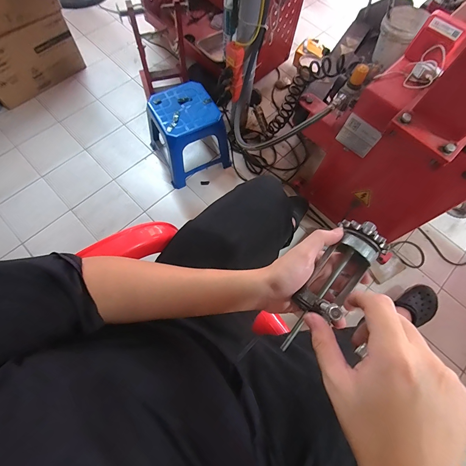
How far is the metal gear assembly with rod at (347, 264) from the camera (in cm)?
29.7
